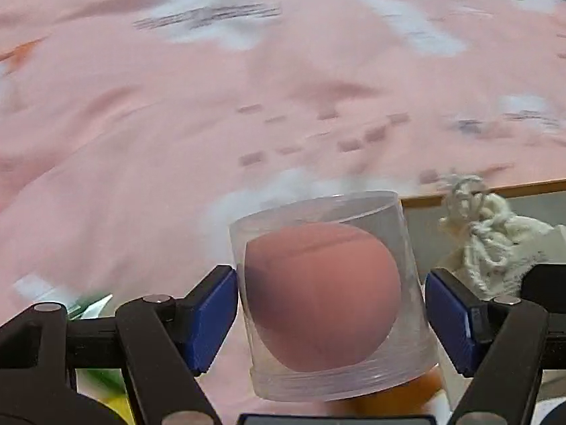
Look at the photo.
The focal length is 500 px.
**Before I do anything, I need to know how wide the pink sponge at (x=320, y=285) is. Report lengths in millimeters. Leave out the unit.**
44

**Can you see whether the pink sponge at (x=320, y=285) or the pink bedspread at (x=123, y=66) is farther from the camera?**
pink bedspread

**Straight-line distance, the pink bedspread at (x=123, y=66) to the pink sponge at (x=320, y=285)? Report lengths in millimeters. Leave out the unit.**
444

